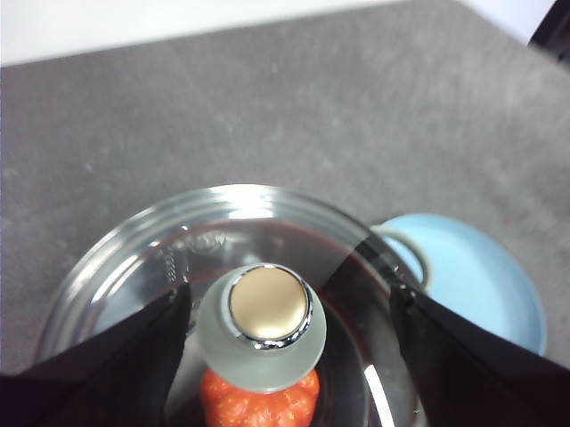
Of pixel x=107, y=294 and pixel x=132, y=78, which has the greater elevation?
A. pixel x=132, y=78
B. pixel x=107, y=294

B

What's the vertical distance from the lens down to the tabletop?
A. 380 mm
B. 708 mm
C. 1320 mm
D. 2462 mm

A

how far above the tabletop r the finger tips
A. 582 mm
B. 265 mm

B

